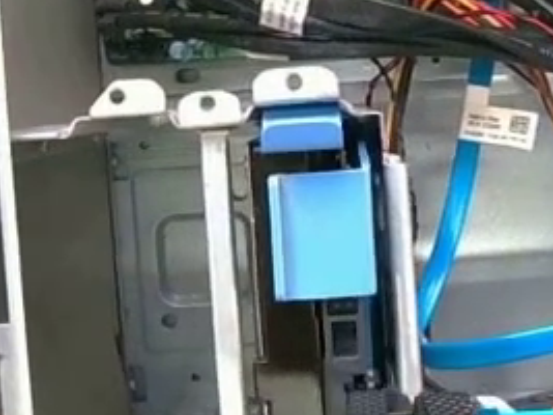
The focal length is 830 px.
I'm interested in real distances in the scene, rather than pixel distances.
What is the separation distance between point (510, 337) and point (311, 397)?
48 mm

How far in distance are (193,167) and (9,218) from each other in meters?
0.161

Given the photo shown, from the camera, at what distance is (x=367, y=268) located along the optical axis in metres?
0.171

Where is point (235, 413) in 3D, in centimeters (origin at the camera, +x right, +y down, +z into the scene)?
(-0.8, 4.3, 17.9)

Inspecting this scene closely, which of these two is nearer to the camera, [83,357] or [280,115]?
[280,115]

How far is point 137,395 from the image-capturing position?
33.4 centimetres

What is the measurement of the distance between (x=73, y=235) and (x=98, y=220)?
32 mm

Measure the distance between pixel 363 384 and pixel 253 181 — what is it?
0.050 metres

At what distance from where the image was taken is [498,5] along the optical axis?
0.254m

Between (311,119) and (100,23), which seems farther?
(100,23)

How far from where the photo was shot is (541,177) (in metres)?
0.319

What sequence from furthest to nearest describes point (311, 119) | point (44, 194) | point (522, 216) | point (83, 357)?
point (522, 216), point (83, 357), point (44, 194), point (311, 119)

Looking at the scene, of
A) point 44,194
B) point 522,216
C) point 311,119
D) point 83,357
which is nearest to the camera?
point 311,119

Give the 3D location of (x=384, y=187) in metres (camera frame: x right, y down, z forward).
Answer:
(0.024, -0.004, 0.179)

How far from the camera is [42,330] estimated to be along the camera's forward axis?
0.233 m

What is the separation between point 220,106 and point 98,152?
6.21 inches

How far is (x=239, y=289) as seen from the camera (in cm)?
17.7

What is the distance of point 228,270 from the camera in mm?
174

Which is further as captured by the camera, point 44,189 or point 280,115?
point 44,189

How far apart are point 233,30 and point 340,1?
35mm

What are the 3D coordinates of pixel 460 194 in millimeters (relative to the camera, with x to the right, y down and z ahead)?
(61, -5, 267)

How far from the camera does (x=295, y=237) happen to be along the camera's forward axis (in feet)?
0.558

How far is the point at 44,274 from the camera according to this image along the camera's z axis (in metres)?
0.240
